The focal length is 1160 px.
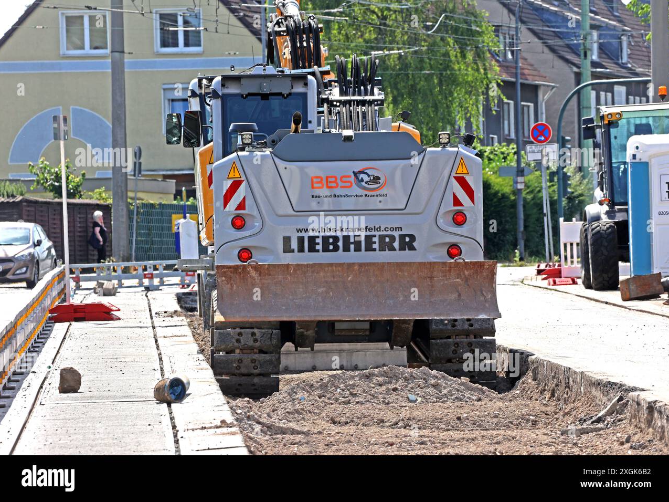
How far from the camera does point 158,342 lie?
11.8 m

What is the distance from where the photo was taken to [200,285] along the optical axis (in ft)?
52.5

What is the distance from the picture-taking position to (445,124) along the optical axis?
136 feet

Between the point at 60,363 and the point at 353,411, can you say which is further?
the point at 60,363

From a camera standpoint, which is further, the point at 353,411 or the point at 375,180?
the point at 375,180

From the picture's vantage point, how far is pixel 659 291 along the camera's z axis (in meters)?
17.6

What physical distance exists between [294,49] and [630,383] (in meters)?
8.41

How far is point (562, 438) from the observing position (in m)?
7.34

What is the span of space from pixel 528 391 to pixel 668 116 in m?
12.6

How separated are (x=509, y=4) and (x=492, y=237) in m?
21.0

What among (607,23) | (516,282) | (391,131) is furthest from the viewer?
(607,23)

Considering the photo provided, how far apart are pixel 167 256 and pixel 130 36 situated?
487 inches

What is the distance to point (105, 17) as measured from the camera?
150 feet

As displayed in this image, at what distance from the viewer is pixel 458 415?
8030 millimetres

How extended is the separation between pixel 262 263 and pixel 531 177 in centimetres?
3288

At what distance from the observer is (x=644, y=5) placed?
26864 mm

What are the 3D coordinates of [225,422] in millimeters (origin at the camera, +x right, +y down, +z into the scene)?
(-640, 1009, 6853)

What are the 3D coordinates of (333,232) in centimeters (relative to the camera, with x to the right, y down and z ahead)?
(0, -15, 987)

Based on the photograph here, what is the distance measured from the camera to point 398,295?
9398mm

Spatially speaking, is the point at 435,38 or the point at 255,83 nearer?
the point at 255,83

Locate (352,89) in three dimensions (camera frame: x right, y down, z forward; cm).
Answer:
(21, -187, 1347)

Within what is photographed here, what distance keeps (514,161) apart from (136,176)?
2405 centimetres

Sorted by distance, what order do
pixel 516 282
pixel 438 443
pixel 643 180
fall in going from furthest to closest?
pixel 516 282, pixel 643 180, pixel 438 443
